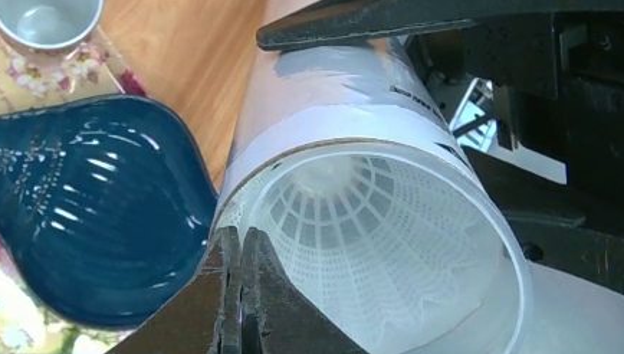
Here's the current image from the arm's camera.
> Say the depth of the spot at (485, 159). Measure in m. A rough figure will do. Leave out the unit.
0.25
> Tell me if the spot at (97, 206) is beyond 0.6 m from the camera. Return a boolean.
false
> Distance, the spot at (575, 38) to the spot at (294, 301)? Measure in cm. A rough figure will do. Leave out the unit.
15
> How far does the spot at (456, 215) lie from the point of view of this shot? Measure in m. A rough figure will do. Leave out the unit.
0.15
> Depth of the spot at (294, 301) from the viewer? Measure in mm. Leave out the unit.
97
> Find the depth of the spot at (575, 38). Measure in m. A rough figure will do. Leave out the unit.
0.21
